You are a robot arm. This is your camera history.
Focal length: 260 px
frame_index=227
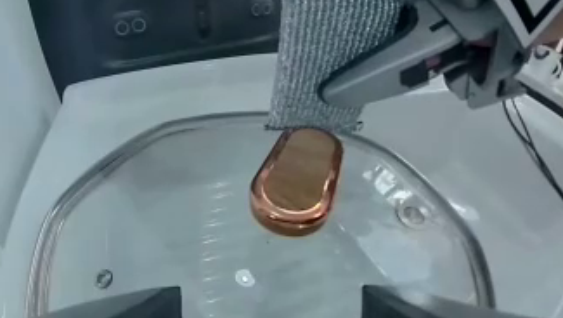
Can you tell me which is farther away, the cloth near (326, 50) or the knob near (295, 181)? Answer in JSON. {"estimate": "cloth"}
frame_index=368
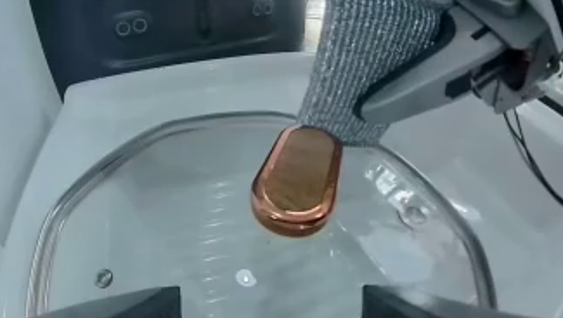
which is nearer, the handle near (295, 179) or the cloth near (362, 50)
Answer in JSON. {"estimate": "handle"}
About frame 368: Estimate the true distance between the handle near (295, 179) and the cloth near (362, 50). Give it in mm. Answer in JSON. {"estimate_mm": 97}
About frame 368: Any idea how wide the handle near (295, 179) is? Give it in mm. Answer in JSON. {"estimate_mm": 38}
